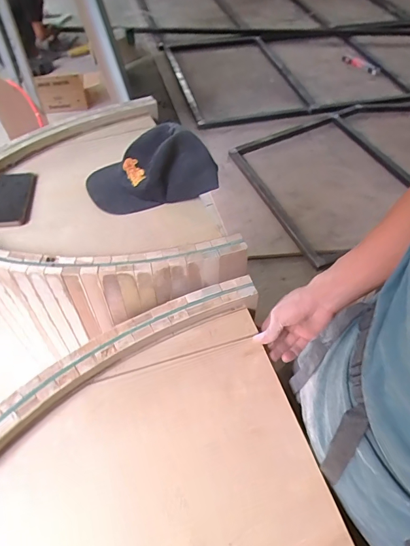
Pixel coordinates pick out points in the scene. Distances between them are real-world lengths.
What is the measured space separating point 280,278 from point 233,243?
4.009ft

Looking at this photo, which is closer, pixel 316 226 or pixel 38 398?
pixel 38 398

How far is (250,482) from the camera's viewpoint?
0.489m

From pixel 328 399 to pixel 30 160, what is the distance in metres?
0.906

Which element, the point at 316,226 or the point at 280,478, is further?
the point at 316,226

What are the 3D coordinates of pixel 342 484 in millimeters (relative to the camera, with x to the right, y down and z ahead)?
(162, 251, 458)

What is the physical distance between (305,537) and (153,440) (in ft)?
0.712

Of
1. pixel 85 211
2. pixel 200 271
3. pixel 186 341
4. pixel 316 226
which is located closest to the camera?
pixel 186 341

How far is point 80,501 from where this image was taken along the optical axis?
47.8 centimetres

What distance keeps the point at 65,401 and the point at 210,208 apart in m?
1.717

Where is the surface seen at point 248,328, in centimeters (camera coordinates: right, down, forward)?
(7.2, 9.1, 63.9)

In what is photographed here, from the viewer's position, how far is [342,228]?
84.73 inches

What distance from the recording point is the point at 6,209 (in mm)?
914

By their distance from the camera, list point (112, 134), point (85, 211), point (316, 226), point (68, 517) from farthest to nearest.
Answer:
point (316, 226) > point (112, 134) > point (85, 211) > point (68, 517)

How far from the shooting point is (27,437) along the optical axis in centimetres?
53.4

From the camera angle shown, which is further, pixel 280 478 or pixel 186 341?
pixel 186 341

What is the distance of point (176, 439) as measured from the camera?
20.72 inches

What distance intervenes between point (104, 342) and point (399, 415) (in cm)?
40.7

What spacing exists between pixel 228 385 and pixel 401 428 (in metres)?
0.279

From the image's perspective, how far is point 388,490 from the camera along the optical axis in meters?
0.377

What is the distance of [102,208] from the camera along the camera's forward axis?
32.81 inches

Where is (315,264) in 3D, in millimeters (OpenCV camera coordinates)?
(560, -42, 1962)

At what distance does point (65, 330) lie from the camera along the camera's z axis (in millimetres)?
826
